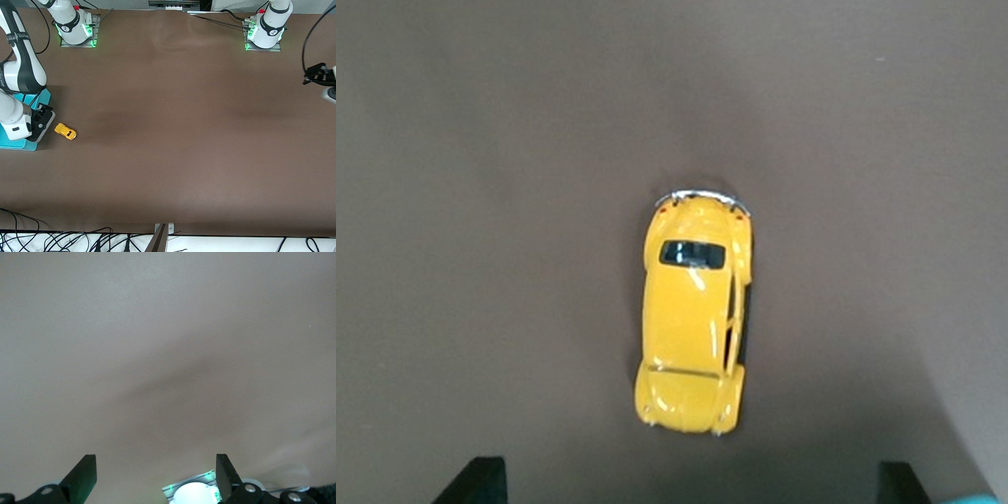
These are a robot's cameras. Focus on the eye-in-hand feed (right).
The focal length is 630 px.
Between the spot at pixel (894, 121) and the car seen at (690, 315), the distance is 11.5 cm.
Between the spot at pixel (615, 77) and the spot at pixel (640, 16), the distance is 2.7 cm.
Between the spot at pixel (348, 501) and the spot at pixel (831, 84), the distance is 31.5 cm.
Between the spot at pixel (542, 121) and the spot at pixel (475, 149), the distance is 3.4 cm.
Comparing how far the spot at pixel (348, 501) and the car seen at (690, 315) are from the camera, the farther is the spot at pixel (348, 501).
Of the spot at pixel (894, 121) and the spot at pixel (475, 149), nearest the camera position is the spot at pixel (894, 121).
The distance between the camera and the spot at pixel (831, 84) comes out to 25.3 cm.
